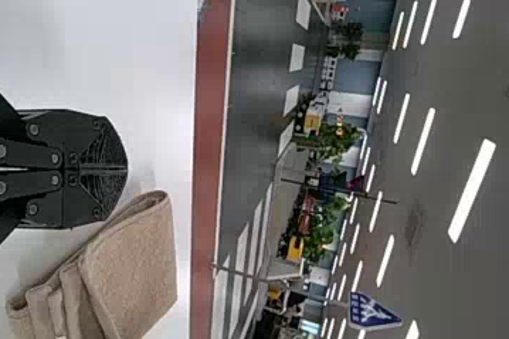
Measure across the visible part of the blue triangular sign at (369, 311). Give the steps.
True size ≈ 42.3 cm
Edge pixels: (349, 311), (390, 311)
Size in the image = 390 - 349 = 41 px
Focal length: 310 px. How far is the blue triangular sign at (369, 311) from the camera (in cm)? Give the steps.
Depth = focal length · true size / size in the image = 310 · 42.3 / 41 = 319.8 cm
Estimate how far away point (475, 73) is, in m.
4.100
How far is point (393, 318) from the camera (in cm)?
296.2
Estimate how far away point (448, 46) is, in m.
5.392
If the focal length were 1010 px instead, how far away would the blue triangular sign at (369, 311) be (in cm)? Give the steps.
Depth = focal length · true size / size in the image = 1010 · 42.3 / 41 = 1042.0 cm
